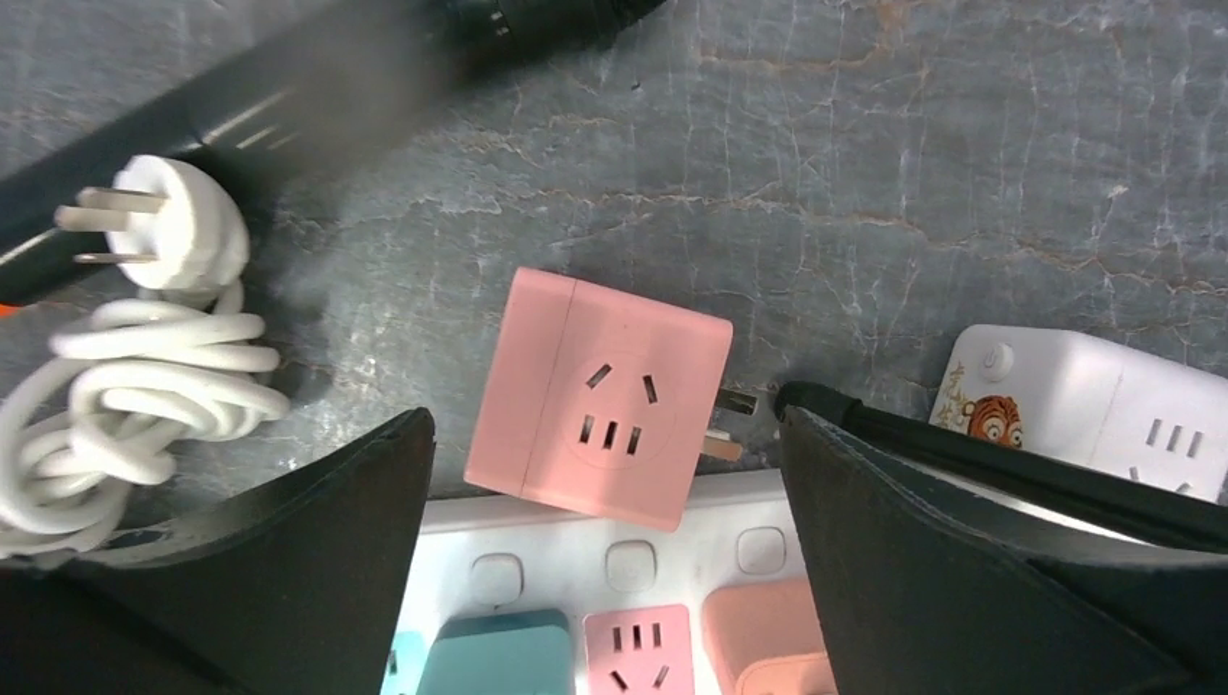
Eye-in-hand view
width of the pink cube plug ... 5.7 centimeters
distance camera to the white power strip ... 19.5 centimeters
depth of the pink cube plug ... 16.1 centimeters
